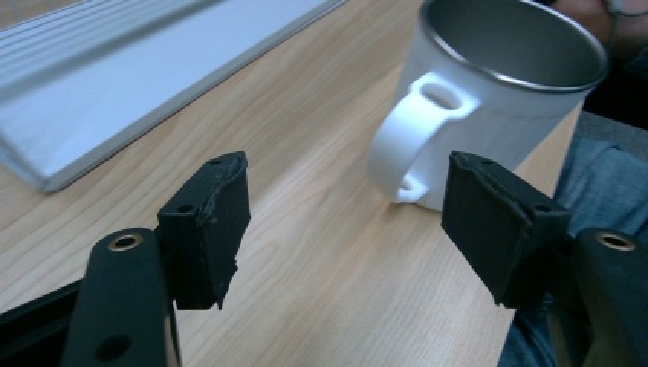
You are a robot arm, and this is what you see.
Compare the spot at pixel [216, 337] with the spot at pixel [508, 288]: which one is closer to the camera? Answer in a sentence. The spot at pixel [508, 288] is nearer.
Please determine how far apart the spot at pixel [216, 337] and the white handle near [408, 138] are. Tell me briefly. ~12.8 cm
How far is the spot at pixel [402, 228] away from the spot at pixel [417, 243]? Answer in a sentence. It's about 1.3 cm.
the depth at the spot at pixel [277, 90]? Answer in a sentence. The spot at pixel [277, 90] sits about 26.6 cm away.
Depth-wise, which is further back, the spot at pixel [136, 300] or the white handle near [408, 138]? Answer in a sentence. That's the white handle near [408, 138].
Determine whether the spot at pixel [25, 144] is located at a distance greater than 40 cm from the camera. No
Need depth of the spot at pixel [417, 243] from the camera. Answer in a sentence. I'd say 19.8 cm.
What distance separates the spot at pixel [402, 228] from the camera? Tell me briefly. 20.3 cm from the camera.
